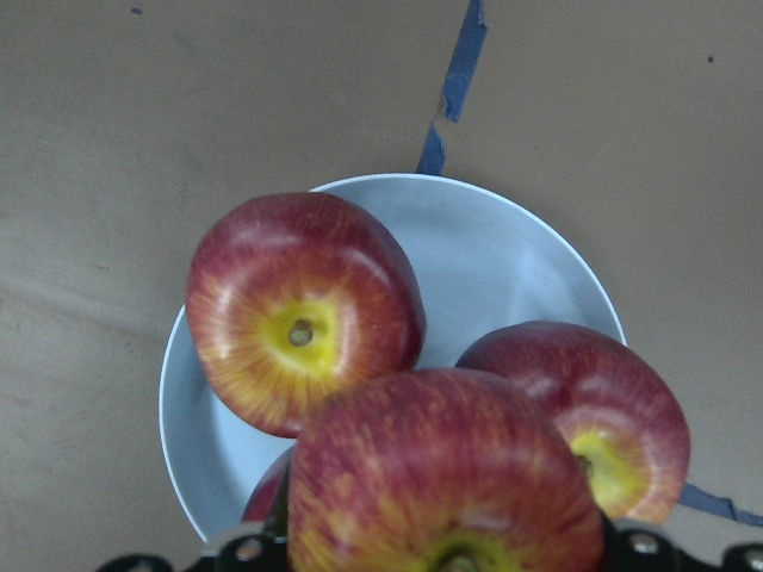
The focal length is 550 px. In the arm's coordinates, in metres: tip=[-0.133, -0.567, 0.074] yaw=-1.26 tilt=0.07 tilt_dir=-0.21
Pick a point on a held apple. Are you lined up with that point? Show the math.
Held apple: at (444, 477)
Spot straight below the gripper: (408, 417)
Error right in the picture ≈ -0.002 m
Error up in the picture ≈ 0.024 m (measured in the arm's xy plane; from this camera angle, the point appears below the landing spot)
Picture right, in the arm's axes = (cos(yaw), sin(yaw)) = (cos(-1.26), sin(-1.26)) = (0.306, -0.952)
Picture up, in the arm's axes = (-sin(yaw), cos(yaw)) = (0.952, 0.306)
Move = error right × picture right + error up × picture up = -0.002 × (0.306, -0.952) + 0.024 × (0.952, 0.306) = (0.022, 0.009) m
New position = tip + move = (-0.133, -0.567) + (0.022, 0.009) = (-0.111, -0.558) m
Length of the move = √(0.022² + 0.009²) = 0.024 m
Lined up (within 0.02 m)? 0.024 ≥ 0.02, so no
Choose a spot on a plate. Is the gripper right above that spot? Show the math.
Plate: at (502, 255)
Spot straight below the gripper: (408, 417)
Error right in the picture ≈ 0.037 m
Error up in the picture ≈ 0.067 m
Picture right, in the arm's axes = (cos(yaw), sin(yaw)) = (cos(-1.26), sin(-1.26)) = (0.306, -0.952)
Picture up, in the arm's axes = (-sin(yaw), cos(yaw)) = (0.952, 0.306)
Move = error right × picture right + error up × picture up = 0.037 × (0.306, -0.952) + 0.067 × (0.952, 0.306) = (0.075, -0.015) m
New position = tip + move = (-0.133, -0.567) + (0.075, -0.015) = (-0.058, -0.582) m
Length of the move = √(0.075² + (-0.015)²) = 0.076 m
Lined up (within 0.02 m)? 0.076 ≥ 0.02, so no
